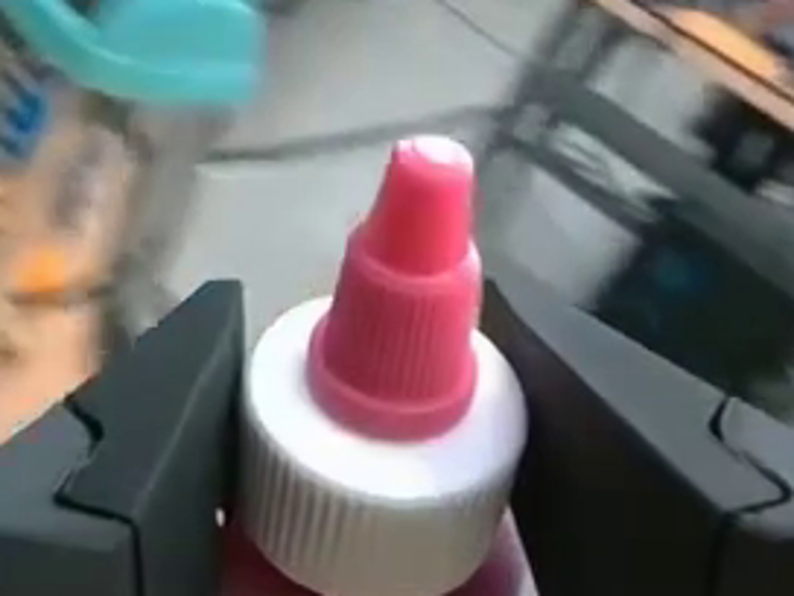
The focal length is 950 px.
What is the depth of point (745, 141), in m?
2.977
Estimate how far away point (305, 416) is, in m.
0.085
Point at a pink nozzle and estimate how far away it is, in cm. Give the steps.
Location: (392, 340)
Edges: (387, 436), (407, 141)
Size in pixels = √((407 - 387)² + (436 - 141)²) = 296 px
Physical size ≈ 2.6 cm
Distance from the camera = focal length × physical size / size in pixels = 950 × 2.6 / 296 = 8.3 cm
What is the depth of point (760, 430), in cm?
6.9
